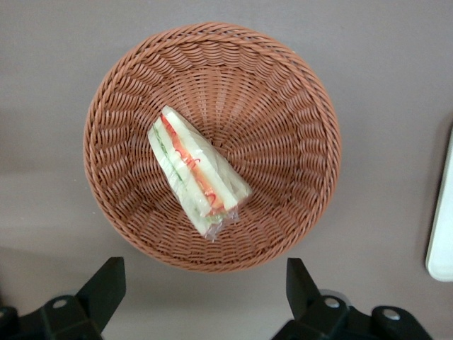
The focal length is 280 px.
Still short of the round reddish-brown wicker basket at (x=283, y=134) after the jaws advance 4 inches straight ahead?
yes
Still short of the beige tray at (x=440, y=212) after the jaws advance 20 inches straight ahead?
no
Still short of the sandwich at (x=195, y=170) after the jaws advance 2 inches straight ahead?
yes
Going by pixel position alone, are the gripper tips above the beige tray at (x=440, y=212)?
No.
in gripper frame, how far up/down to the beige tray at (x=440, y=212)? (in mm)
The TCP, moving up or down in the gripper frame to center on the beige tray at (x=440, y=212), needs to go 41 millimetres down.
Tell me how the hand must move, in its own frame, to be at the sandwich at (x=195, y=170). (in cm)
The fingertips will meet the sandwich at (x=195, y=170) after a gripper-frame move of 2.0 centimetres left, 3.7 centimetres up and 11.6 centimetres forward.
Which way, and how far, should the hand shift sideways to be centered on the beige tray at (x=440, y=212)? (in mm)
Just about 317 millimetres right.
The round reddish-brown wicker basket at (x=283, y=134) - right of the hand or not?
yes
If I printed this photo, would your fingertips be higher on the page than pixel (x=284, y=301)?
Yes.
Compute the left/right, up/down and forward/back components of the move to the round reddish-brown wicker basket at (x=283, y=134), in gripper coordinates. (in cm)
Move 8.2 centimetres right, 7.1 centimetres up and 19.4 centimetres forward.
